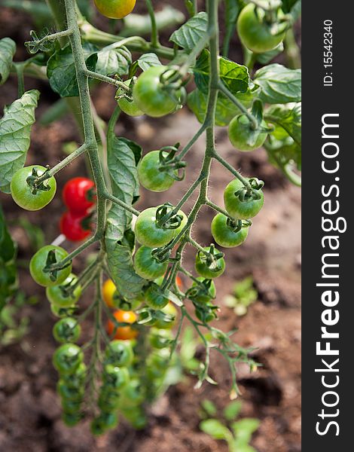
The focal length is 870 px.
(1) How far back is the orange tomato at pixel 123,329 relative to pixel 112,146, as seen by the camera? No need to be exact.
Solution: roughly 12 cm
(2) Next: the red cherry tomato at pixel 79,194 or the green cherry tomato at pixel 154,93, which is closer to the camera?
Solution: the green cherry tomato
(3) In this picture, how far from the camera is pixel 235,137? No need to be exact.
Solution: roughly 45 cm
